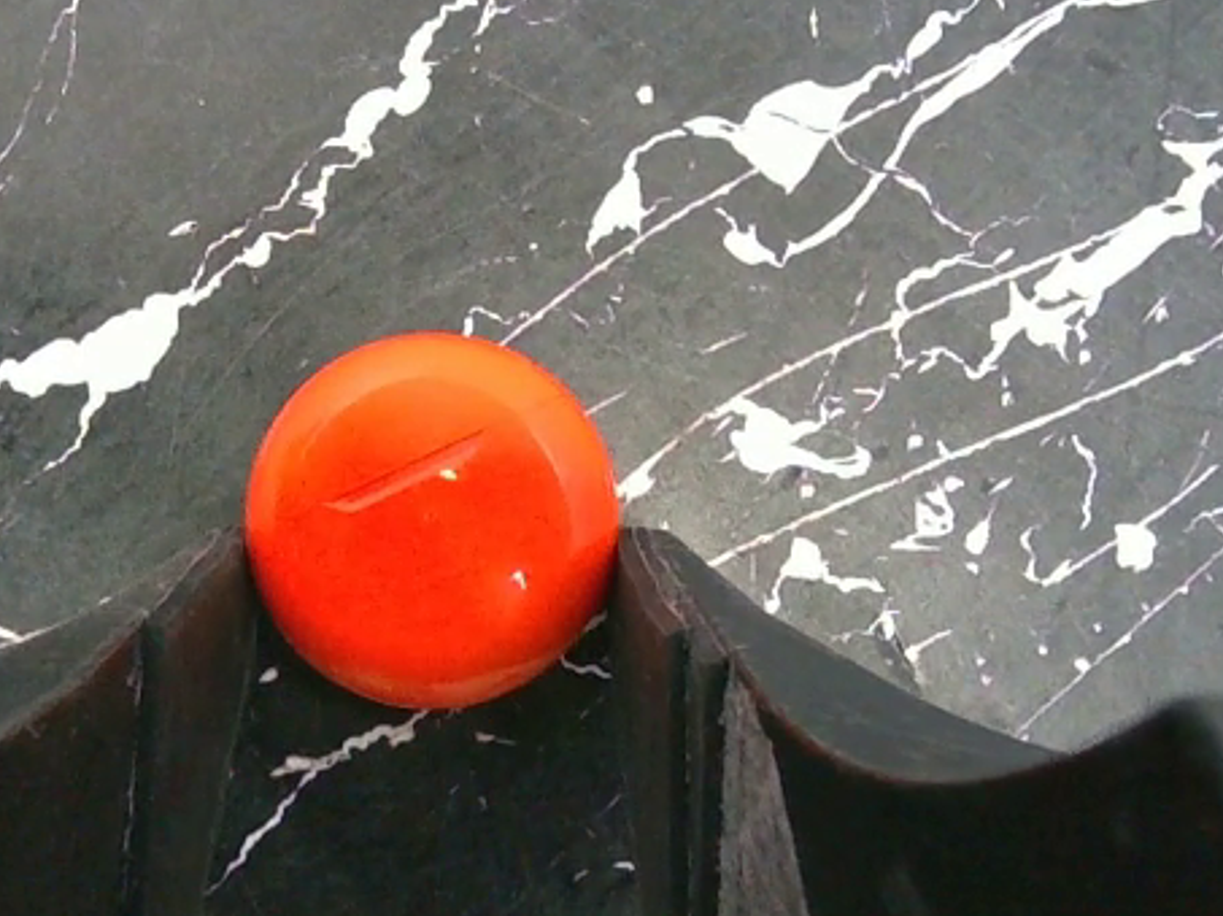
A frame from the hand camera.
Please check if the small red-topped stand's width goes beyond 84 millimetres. nope
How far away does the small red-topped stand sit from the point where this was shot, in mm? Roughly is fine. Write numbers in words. one hundred thirty-two millimetres
